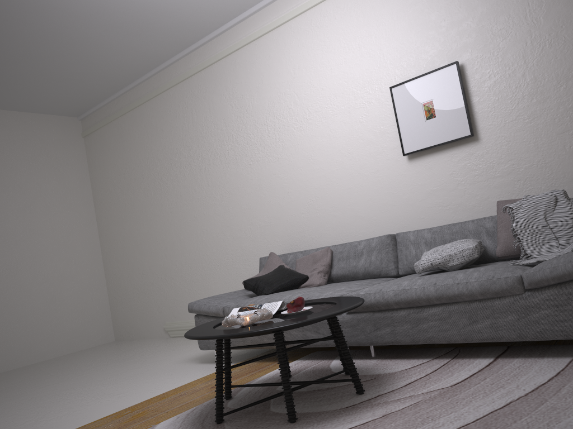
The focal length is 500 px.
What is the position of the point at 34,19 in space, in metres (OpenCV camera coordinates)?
(-2.42, -1.75, 4.41)

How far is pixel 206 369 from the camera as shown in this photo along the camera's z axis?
3772 mm

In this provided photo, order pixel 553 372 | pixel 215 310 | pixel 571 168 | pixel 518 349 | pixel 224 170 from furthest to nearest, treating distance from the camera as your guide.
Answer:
pixel 224 170 > pixel 215 310 > pixel 571 168 > pixel 518 349 > pixel 553 372

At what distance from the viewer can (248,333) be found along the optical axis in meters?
2.14

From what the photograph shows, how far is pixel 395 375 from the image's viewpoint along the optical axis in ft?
8.56

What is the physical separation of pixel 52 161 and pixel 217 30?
3.13 m

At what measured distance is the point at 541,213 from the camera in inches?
117

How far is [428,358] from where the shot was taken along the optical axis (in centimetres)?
281

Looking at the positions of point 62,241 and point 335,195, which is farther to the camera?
point 62,241

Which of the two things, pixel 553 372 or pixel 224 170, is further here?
pixel 224 170

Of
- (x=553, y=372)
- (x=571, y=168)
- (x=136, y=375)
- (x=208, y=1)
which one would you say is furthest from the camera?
(x=208, y=1)

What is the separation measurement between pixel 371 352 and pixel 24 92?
5.25 m

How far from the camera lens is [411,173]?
4019 mm

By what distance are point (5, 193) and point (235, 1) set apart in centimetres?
380

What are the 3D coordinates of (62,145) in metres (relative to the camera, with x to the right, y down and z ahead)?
(-3.36, -0.96, 6.84)

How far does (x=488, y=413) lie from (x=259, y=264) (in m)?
3.04

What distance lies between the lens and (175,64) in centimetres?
575

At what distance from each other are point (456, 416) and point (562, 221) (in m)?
1.52

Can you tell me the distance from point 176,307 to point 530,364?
451 cm

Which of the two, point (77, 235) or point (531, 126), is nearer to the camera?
point (531, 126)

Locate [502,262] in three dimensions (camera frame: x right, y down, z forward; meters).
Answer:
(1.18, 0.29, 2.99)

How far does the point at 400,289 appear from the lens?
9.42 feet

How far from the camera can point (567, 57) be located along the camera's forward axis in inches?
129
